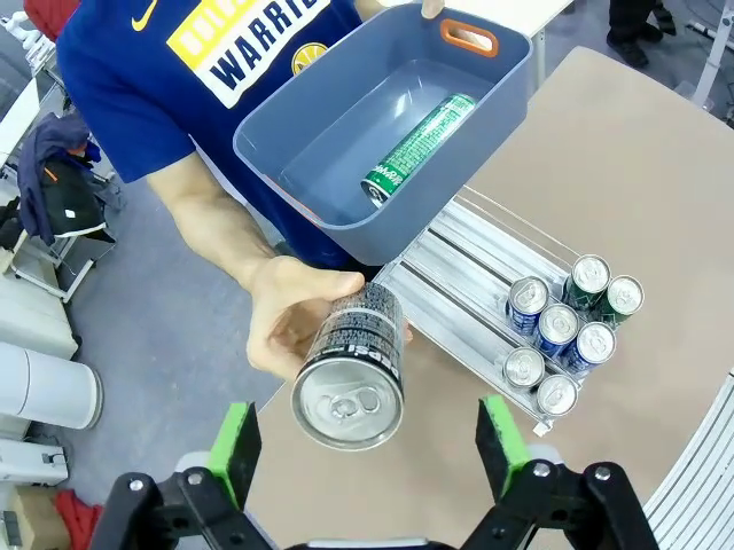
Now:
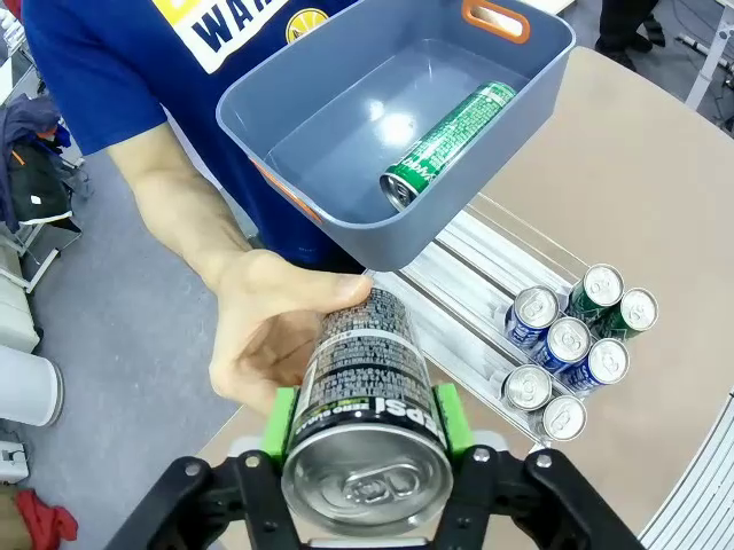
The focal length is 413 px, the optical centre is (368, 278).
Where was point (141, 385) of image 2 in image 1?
[179, 385]
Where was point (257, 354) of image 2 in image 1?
[283, 334]
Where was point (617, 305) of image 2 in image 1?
[605, 291]
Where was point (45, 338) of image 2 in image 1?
[83, 345]
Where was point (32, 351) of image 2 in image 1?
[71, 357]
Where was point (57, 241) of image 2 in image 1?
[92, 252]
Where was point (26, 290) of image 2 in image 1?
[63, 300]
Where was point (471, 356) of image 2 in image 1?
[476, 341]
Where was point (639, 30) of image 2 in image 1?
[649, 20]
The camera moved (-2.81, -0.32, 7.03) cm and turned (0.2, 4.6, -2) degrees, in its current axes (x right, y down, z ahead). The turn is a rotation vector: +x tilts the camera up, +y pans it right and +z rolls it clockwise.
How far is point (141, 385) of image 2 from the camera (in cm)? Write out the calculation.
In image 1: (179, 385)
Lens distortion: too large to triangulate
Depth by eye ≈ 166.7 cm
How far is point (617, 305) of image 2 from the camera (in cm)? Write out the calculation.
In image 1: (605, 291)
Lens distortion: too large to triangulate
Depth by eye ≈ 42.5 cm
